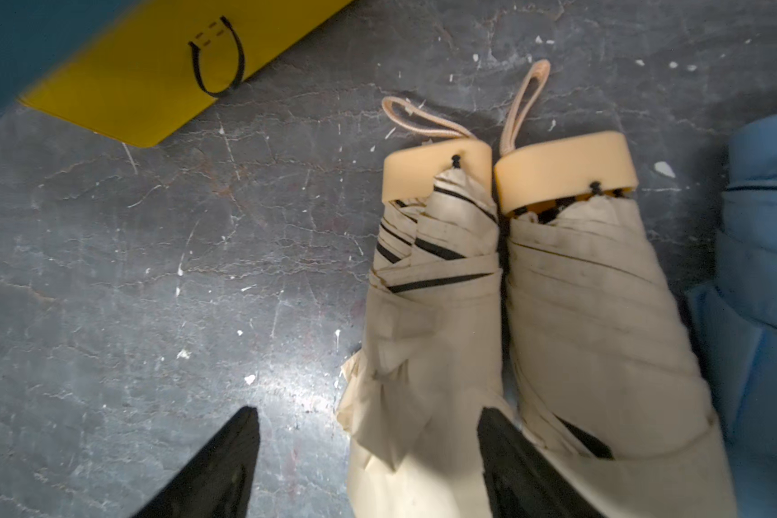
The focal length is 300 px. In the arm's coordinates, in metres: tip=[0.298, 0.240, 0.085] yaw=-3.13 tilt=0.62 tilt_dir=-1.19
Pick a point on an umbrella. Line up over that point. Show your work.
Umbrella: at (619, 417)
Going straight down, the gripper lands at: (390, 393)
Error right in the picture: about 0.081 m
Error up in the picture: about -0.003 m
Picture right, in the arm's axes = (cos(yaw), sin(yaw)) = (cos(-3.13), sin(-3.13)) = (-1.000, -0.012)
Picture up, in the arm's axes = (-sin(yaw), cos(yaw)) = (0.012, -1.000)
Move = error right * picture right + error up * picture up = 0.081 * (-1.000, -0.012) + (-0.003) * (0.012, -1.000) = (-0.081, 0.002) m
Goal = tip + move = (0.298, 0.240) + (-0.081, 0.002) = (0.217, 0.242) m
Length of the move = sqrt((-0.081)^2 + 0.002^2) = 0.081 m
Lined up before moving (within 0.02 m)? 0.081 >= 0.02, so no
